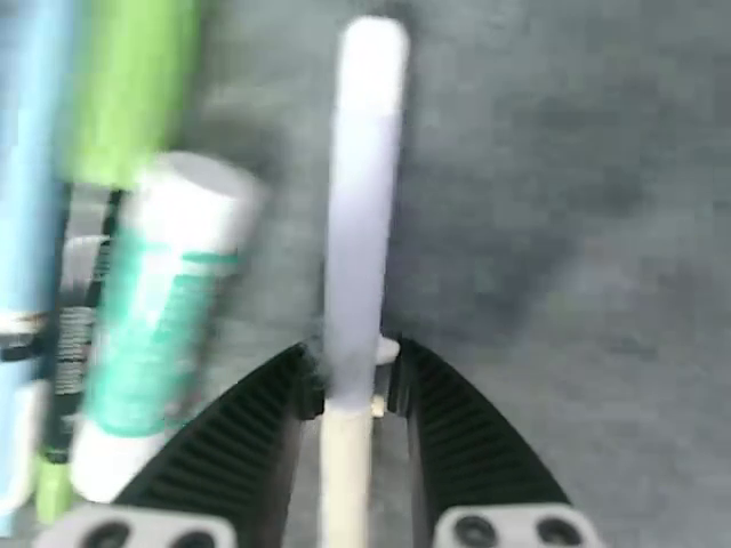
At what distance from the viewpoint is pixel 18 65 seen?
3.76 inches

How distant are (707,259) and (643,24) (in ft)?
0.17

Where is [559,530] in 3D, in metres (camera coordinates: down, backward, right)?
(0.037, -0.074, 0.026)

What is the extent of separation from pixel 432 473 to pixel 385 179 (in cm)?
5.4

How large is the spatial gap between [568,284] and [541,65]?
0.153 feet

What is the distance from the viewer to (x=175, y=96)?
0.332 feet

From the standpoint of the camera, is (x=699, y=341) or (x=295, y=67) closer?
(x=295, y=67)

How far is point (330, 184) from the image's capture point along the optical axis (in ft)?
0.34

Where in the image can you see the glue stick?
(160,309)

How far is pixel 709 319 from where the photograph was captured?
11.7 centimetres

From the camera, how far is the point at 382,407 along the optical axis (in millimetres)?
127

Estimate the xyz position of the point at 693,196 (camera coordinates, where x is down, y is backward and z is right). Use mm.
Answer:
(-16, -106, 65)

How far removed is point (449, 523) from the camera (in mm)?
74

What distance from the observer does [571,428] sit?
13.1cm

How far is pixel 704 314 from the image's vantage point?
116 millimetres

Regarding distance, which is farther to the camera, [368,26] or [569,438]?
[569,438]

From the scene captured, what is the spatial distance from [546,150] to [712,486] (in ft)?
0.34
